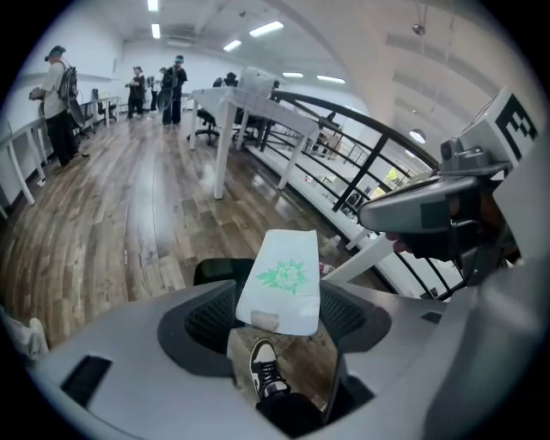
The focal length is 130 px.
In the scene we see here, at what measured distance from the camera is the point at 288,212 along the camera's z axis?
1.159 meters

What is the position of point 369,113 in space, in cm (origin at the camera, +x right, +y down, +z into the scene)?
(301.2, -344.3, 302.6)

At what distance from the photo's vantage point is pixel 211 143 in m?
1.739

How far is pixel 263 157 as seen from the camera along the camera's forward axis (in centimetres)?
174.8

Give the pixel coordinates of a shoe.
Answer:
[268, 366]

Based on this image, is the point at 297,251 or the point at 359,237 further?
the point at 359,237

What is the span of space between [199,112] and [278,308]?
237.5 centimetres

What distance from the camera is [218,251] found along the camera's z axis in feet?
2.217

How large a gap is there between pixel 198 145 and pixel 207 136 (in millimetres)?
593

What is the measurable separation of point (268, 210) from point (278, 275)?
3.240ft

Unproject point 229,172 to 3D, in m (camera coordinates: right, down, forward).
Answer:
(-0.516, -0.493, 1.315)

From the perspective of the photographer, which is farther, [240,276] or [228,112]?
[228,112]

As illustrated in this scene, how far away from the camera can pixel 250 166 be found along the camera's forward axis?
5.224 ft

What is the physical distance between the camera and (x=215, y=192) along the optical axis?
0.921m

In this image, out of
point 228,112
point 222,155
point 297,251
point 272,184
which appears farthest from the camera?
point 272,184

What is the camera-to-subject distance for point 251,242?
31.41 inches

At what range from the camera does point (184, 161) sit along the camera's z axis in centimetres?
116.3

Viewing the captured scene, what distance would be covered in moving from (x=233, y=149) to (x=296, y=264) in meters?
2.194
